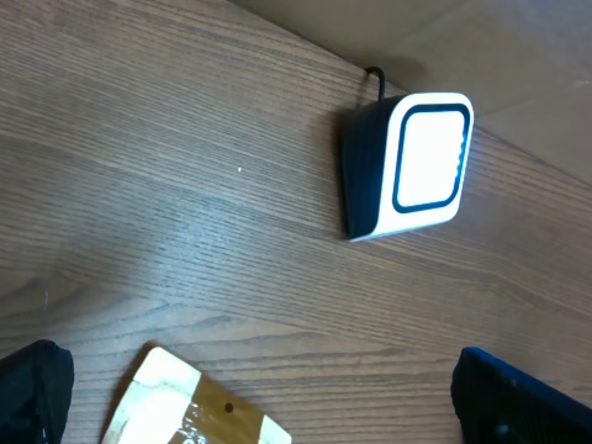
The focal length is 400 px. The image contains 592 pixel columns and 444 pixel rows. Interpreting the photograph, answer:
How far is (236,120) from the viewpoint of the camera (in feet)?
1.094

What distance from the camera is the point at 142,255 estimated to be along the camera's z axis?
0.968ft

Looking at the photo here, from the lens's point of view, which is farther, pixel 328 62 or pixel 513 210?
pixel 513 210

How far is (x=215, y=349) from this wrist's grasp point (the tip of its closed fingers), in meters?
0.243

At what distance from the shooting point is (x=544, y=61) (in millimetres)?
342

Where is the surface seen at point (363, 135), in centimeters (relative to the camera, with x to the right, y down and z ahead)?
(5.5, -7.2, 34.0)

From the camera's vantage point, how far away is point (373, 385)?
0.394 meters

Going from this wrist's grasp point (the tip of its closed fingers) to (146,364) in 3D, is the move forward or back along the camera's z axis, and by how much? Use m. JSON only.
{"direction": "forward", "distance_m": 0.183}

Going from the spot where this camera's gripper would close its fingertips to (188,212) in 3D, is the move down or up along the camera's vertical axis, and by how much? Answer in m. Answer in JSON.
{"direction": "up", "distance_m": 0.041}

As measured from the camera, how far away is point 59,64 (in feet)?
0.888

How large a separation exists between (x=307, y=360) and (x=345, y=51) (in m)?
0.287

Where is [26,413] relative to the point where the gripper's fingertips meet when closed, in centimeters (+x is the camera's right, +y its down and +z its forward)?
(-4.6, 0.6, -1.7)

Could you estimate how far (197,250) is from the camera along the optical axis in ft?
1.036

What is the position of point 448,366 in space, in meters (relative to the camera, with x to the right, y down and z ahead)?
(0.161, 0.154, 0.441)

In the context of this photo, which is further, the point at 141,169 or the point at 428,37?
the point at 428,37

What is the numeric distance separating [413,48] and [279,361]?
298 millimetres

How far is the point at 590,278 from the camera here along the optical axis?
0.564m

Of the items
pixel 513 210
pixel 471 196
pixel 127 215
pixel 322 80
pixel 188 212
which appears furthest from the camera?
pixel 513 210

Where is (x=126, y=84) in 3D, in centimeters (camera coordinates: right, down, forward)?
(-12.9, -10.4, 29.2)

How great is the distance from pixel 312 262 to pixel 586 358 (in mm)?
432

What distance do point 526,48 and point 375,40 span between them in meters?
0.117

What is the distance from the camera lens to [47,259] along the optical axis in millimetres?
264

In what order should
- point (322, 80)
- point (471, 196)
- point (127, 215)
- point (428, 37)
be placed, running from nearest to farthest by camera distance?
point (127, 215) → point (428, 37) → point (322, 80) → point (471, 196)

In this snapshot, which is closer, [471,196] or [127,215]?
[127,215]

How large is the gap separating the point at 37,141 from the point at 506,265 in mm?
491

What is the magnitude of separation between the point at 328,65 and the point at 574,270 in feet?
1.386

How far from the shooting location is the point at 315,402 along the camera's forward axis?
1.194 feet
